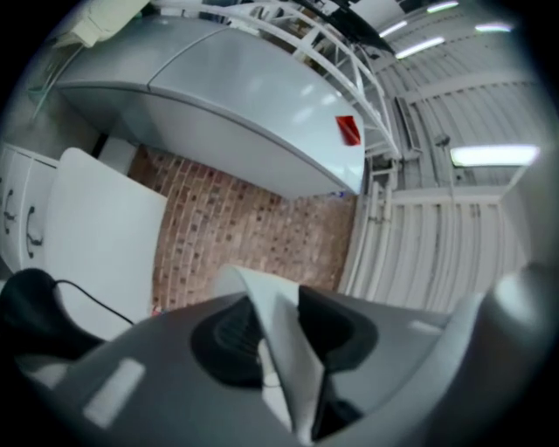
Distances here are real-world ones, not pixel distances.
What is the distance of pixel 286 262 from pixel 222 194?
0.72 metres

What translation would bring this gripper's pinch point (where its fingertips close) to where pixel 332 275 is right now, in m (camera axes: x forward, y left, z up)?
(1.260, -0.572, -0.530)

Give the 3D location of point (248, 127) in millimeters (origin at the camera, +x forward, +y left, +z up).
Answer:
(325, 92, 276)

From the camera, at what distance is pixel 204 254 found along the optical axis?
77.1 cm

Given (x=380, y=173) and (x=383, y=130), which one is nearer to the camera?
(x=383, y=130)

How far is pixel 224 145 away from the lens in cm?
44.4

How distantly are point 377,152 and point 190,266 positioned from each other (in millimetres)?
1584

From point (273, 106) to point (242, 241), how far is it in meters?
0.78

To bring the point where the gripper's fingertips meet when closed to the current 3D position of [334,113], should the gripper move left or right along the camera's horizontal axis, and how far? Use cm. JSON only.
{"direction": "right", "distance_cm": 21.7}

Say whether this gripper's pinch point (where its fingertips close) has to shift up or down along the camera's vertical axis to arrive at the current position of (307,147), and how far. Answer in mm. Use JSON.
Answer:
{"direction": "up", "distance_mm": 296}

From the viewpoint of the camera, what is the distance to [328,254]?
131.1 cm

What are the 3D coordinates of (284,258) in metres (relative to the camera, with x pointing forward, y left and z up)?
(1.055, -0.030, -0.289)

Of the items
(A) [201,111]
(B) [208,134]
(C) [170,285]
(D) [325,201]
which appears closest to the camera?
(A) [201,111]

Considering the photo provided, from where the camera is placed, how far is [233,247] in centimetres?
86.0

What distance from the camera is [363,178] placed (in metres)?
1.57

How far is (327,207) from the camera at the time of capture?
126.7cm

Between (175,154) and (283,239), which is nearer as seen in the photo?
(175,154)

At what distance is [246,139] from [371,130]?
3.443ft

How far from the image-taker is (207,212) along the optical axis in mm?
771

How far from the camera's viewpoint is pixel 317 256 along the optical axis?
1.23 metres

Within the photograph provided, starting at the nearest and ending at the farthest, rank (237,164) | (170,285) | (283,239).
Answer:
(237,164) < (170,285) < (283,239)

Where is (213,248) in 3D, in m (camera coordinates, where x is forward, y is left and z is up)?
(0.797, 0.437, -0.162)

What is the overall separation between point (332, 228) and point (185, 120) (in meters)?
1.37

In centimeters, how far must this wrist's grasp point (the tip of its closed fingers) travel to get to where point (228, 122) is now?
43.2

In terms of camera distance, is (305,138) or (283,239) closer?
(305,138)

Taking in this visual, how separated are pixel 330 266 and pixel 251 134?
54.60 inches

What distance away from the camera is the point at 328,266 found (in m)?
1.33
